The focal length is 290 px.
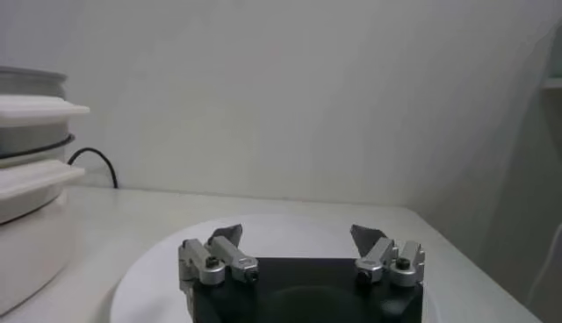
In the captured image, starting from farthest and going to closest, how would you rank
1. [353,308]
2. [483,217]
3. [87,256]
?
[483,217]
[87,256]
[353,308]

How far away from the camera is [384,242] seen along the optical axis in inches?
6.88

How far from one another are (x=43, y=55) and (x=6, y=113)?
1.575 ft

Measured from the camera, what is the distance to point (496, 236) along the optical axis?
0.628 m

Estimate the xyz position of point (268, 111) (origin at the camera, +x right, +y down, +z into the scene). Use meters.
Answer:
(-0.031, -0.101, 0.565)

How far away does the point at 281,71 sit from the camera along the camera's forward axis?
0.546 m

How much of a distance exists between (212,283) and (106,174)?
0.575 metres

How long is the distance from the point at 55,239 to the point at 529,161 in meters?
0.806

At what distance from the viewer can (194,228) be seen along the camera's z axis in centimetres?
38.8

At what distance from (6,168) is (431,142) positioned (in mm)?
631

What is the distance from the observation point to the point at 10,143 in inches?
9.57

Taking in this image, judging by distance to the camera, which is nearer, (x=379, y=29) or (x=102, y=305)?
(x=102, y=305)

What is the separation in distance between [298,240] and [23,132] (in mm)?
340

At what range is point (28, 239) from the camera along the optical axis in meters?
0.271

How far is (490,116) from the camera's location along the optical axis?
0.565m

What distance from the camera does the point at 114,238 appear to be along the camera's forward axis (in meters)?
0.410

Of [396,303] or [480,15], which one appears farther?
[480,15]

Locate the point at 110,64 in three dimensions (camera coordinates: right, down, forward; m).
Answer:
(-0.341, -0.192, 0.558)

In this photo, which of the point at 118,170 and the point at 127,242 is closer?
the point at 127,242

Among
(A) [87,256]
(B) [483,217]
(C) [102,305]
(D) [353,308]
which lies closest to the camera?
(D) [353,308]

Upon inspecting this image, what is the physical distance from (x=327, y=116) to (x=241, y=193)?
23.6 cm

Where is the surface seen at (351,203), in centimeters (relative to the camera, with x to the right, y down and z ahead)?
(14.3, 8.6, 61.1)

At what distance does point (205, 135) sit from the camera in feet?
1.897
